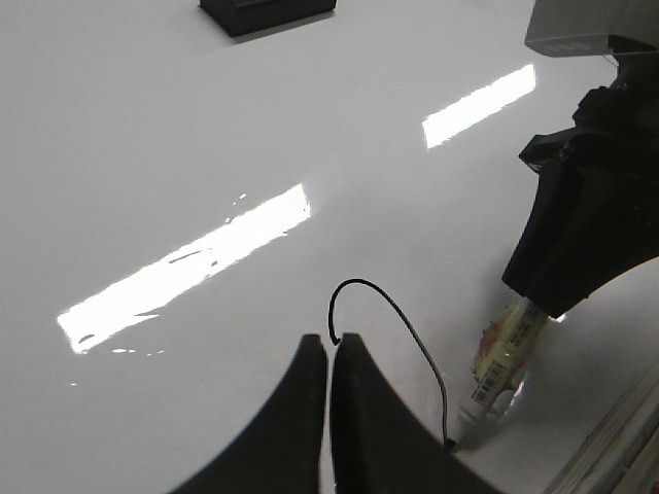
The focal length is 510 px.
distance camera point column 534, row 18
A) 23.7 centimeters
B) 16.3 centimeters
A)
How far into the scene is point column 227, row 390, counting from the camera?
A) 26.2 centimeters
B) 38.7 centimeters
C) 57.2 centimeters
A)
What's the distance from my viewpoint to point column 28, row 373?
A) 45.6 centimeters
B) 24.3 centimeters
B)
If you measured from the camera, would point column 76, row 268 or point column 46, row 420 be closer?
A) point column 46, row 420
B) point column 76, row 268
A)
